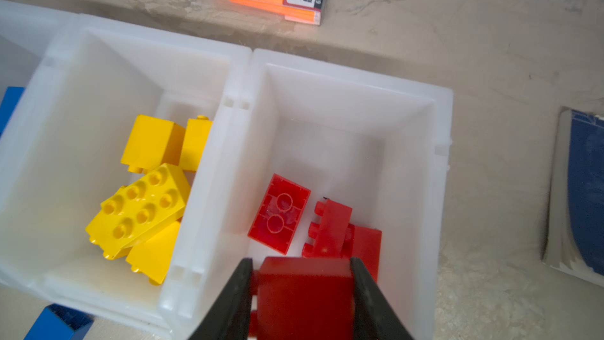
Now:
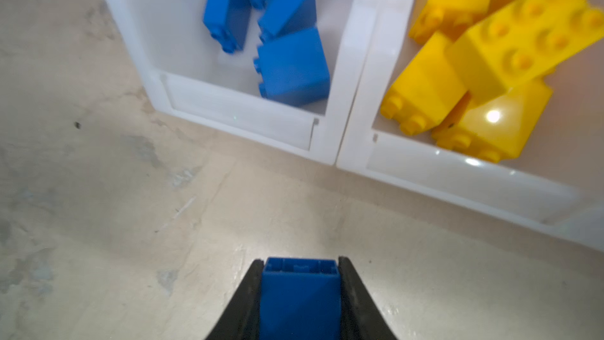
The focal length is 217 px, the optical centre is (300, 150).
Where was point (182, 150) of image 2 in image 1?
out of view
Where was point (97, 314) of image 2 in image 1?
out of view
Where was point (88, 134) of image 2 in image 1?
out of view
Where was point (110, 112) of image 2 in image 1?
out of view
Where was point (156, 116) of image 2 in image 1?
out of view
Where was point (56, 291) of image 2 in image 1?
out of view
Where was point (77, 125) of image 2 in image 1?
out of view
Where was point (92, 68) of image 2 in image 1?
out of view
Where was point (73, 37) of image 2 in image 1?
out of view
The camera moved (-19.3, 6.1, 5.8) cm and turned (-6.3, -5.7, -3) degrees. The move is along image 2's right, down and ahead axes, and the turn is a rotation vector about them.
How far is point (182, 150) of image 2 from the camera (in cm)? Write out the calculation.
Match in image 1: out of view, so can't triangulate
Estimated depth ≈ 17.1 cm
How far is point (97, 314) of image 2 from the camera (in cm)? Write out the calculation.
Match in image 1: out of view, so can't triangulate
Estimated depth ≈ 16.4 cm
